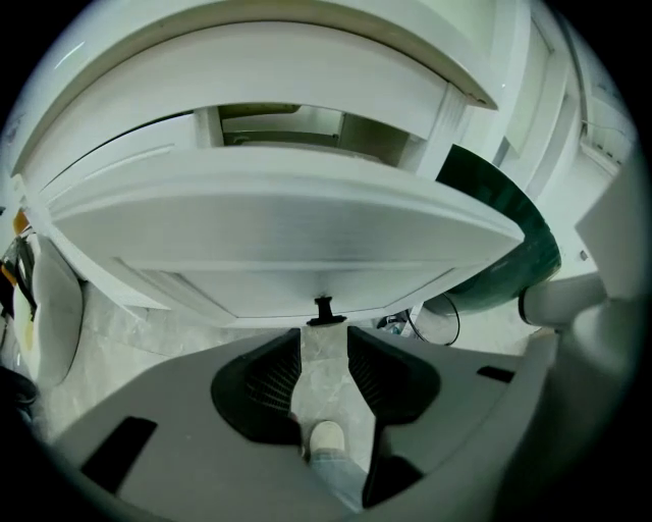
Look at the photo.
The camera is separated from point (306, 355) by 503 mm.
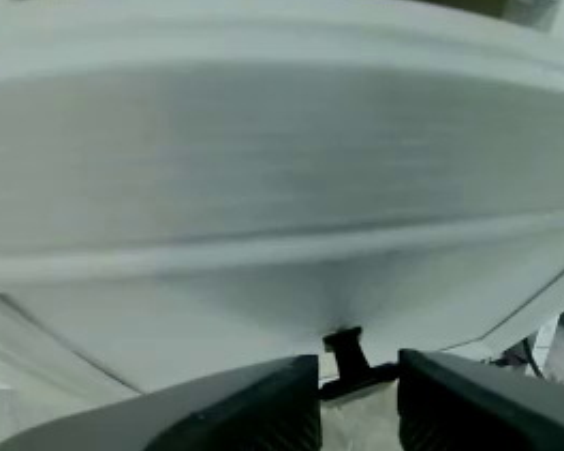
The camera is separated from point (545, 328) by 436 mm.
